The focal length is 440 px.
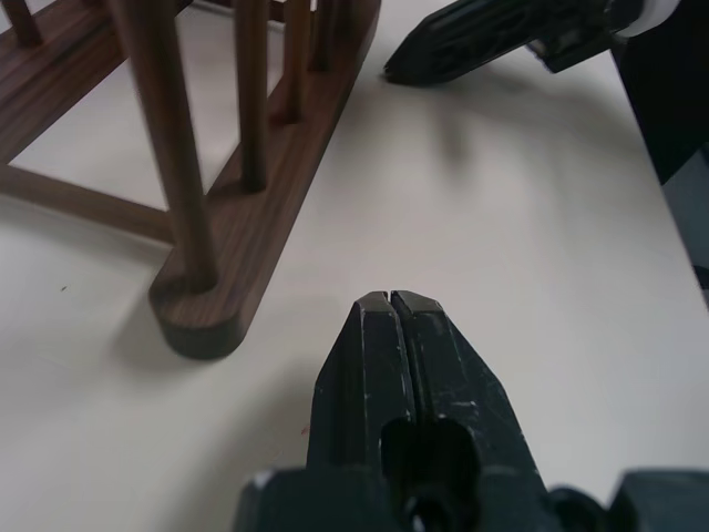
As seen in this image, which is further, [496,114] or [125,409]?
[496,114]

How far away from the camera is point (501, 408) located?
6.5cm

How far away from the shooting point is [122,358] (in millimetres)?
109

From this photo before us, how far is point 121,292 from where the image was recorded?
0.120 m

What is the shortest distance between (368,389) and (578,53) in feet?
0.655

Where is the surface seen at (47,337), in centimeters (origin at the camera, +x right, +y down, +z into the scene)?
(-7.7, 1.7, 10.9)

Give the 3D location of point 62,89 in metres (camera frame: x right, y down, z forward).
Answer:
(-0.106, -0.066, 0.157)

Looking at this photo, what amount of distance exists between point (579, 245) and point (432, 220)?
0.057 metres

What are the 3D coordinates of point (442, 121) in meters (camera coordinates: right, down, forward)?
(0.039, -0.066, 0.192)

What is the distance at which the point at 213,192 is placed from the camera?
0.417 ft

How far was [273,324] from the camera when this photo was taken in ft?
0.401

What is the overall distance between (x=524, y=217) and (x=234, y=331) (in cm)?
11.5

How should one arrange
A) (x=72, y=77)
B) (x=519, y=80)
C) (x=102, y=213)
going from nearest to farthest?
(x=102, y=213), (x=72, y=77), (x=519, y=80)

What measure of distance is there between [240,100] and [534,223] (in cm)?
11.4

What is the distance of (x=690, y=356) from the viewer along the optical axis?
14.0cm

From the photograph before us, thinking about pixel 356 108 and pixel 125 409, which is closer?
pixel 125 409

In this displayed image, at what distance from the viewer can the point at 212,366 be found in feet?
0.367

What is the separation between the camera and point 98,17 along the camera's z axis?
173 mm

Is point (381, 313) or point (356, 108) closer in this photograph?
point (381, 313)

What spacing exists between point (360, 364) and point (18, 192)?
120mm

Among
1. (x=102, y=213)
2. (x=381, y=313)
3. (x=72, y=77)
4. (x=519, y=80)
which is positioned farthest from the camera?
(x=519, y=80)

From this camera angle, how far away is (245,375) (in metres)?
0.112

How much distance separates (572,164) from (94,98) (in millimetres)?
198
